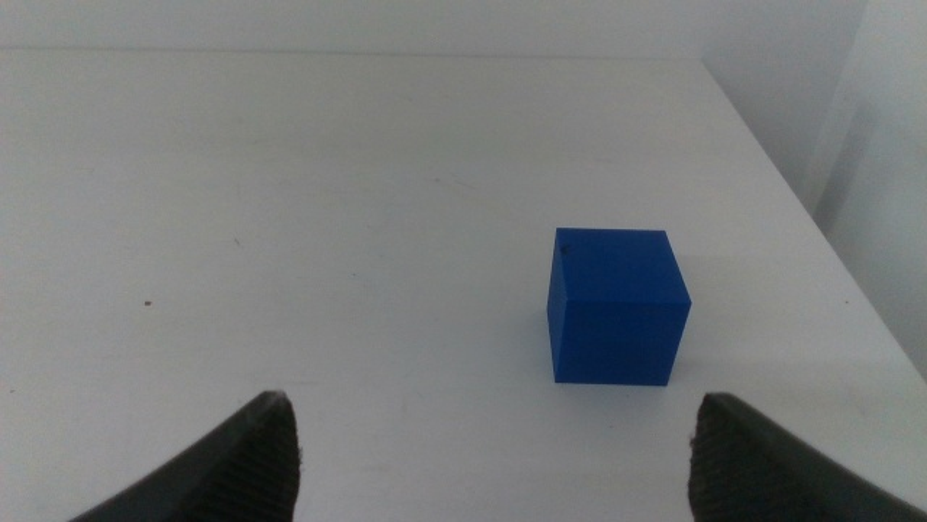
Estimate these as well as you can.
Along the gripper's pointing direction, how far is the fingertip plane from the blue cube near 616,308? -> About 14.8cm, forward only.
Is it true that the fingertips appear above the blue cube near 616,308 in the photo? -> No.
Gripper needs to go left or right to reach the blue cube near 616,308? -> I'd say right.
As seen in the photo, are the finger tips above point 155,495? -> Yes.
